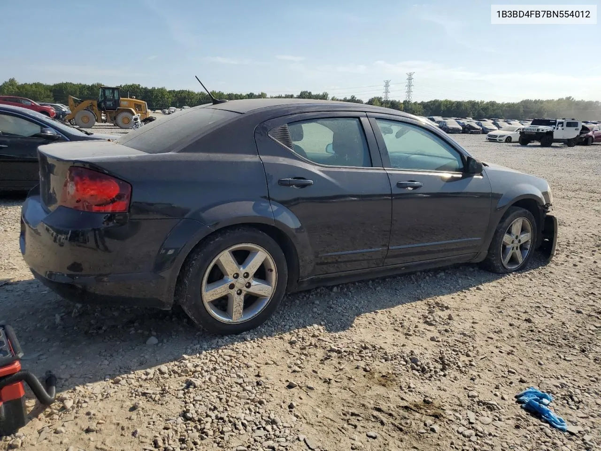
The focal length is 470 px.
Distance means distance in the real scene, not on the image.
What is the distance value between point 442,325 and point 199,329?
1854 mm

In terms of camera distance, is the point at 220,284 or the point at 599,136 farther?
the point at 599,136

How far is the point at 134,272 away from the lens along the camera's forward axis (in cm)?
288

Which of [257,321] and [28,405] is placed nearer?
[28,405]

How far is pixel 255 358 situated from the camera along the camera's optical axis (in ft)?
10.0

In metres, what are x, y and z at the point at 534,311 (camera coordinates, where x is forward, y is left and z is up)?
(3.99, -1.99, -0.73)

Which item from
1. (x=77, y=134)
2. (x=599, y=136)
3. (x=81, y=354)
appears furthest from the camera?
(x=599, y=136)

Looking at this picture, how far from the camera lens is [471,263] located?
5.13 meters

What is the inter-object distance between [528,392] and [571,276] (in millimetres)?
2598

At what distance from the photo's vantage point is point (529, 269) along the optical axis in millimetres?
5059

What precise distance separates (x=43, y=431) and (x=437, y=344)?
2.47 metres

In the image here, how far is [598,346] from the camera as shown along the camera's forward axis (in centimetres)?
346

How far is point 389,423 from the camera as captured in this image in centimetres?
247

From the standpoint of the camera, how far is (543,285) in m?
4.59

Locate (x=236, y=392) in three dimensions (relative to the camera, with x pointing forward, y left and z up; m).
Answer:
(2.67, 0.36, -0.95)

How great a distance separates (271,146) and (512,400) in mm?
2247

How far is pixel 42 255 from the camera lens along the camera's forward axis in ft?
9.57

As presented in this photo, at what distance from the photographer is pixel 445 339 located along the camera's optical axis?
11.2 ft

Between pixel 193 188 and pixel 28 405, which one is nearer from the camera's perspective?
pixel 28 405

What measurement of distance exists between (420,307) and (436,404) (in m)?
1.39

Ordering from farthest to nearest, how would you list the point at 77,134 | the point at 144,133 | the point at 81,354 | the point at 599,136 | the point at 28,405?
the point at 599,136 → the point at 77,134 → the point at 144,133 → the point at 81,354 → the point at 28,405

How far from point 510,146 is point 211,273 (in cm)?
2918

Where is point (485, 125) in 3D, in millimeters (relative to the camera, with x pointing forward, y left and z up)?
(49125, -19367, 10508)
